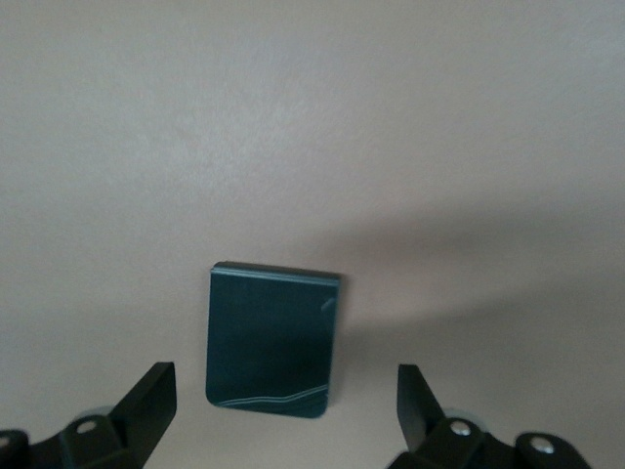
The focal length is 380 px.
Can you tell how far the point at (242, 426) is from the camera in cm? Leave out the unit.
23.8

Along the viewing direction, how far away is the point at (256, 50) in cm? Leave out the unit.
20.9

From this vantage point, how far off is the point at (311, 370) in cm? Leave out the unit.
21.5

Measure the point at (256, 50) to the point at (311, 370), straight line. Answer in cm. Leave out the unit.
18.3

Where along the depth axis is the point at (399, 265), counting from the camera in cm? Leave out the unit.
21.7

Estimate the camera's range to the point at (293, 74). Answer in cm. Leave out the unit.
20.9

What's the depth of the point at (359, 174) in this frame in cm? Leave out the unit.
21.2

